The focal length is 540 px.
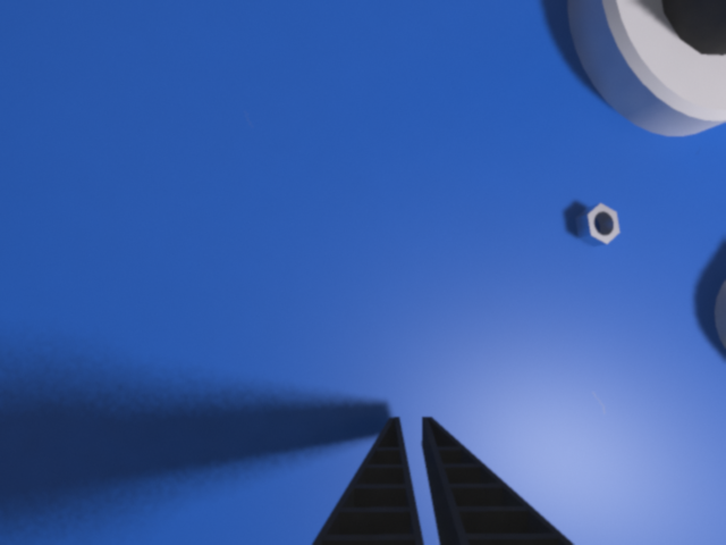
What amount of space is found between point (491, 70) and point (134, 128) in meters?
0.121

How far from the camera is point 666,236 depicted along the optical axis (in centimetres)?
21.1

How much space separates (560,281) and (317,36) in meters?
0.117

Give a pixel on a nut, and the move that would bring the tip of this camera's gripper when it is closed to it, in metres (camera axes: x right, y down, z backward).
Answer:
(605, 223), offset (0.074, -0.065, -0.038)

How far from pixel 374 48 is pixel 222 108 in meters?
0.055

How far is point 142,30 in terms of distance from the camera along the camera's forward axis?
0.513 feet

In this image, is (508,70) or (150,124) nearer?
(150,124)

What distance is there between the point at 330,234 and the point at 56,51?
91 mm

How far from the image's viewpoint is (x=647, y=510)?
0.195 m

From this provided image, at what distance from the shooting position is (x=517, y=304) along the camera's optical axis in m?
0.186

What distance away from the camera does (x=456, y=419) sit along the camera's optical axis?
0.175m

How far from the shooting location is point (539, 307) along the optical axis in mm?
189

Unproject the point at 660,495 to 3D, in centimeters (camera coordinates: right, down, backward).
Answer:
(10.8, 8.1, -19.7)

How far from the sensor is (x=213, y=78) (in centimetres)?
16.1

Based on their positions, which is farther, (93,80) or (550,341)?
(550,341)

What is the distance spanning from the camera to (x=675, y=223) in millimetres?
213

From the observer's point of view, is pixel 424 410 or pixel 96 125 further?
pixel 424 410

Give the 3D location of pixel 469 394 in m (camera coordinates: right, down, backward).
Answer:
(0.035, 0.040, -0.177)
